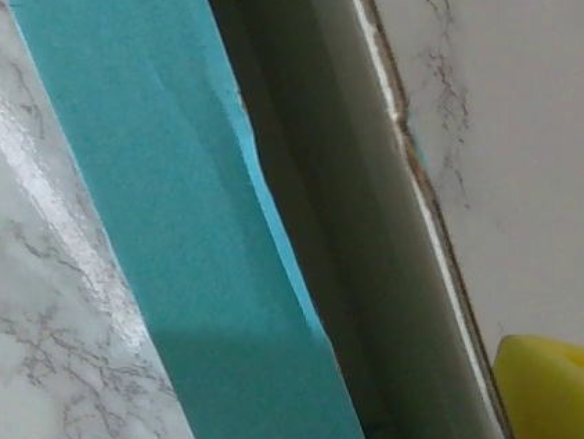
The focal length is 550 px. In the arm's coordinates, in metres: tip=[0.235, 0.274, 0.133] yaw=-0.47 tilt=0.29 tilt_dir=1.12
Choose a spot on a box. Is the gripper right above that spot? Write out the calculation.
Box: at (209, 49)
Spot straight below the gripper: (223, 360)
Error right in the picture: about -0.002 m
Error up in the picture: about 0.052 m
Picture right, in the arm's axes = (cos(yaw), sin(yaw)) = (cos(-0.47), sin(-0.47)) = (0.892, -0.453)
Picture up, in the arm's axes = (-sin(yaw), cos(yaw)) = (0.453, 0.892)
Move = error right * picture right + error up * picture up = -0.002 * (0.892, -0.453) + 0.052 * (0.453, 0.892) = (0.022, 0.047) m
Target = tip + move = (0.235, 0.274) + (0.022, 0.047) = (0.257, 0.321) m
Distance to move = sqrt(0.022^2 + 0.047^2) = 0.052 m
Lined up (within 0.02 m)? 0.052 >= 0.02, so no
